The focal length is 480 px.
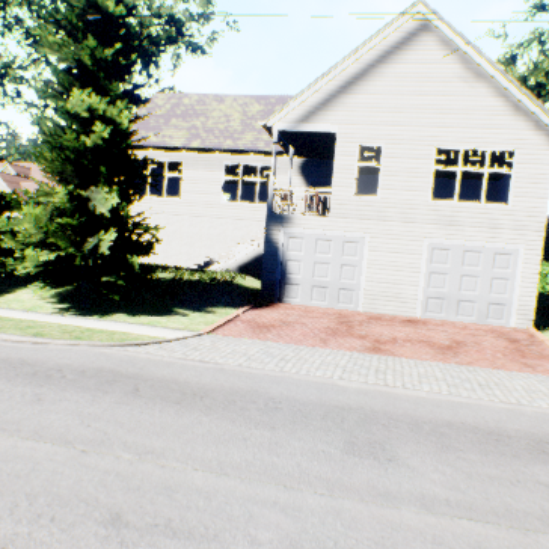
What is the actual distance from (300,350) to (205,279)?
8.90 meters

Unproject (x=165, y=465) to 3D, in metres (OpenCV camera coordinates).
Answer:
(-1.17, 2.07, 5.20)

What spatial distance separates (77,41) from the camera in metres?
16.0

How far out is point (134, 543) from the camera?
3791 mm

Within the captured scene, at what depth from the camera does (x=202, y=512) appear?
4313 mm

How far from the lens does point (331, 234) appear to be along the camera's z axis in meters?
18.6

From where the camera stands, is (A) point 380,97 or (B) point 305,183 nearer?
(A) point 380,97

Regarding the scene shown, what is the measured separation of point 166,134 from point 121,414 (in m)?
22.1

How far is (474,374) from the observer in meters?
10.8

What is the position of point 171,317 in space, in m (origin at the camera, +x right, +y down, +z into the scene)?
(-3.21, 1.37, 15.27)

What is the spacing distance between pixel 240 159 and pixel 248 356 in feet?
52.0

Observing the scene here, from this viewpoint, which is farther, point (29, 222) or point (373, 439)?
point (29, 222)

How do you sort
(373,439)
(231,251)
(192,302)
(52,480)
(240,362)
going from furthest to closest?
(231,251) → (192,302) → (240,362) → (373,439) → (52,480)

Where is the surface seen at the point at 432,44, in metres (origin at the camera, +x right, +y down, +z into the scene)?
(5.75, -8.31, 17.63)

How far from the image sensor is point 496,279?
17231 mm

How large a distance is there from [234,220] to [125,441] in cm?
1962

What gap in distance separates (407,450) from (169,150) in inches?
870

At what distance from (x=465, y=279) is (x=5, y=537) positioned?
16.6 meters

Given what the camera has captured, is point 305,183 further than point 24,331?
Yes

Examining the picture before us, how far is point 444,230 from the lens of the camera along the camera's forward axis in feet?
57.7

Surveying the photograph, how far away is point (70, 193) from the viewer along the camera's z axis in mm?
14268

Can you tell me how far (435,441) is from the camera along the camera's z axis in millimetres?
6468

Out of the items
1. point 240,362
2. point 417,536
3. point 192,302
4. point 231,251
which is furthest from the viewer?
point 231,251
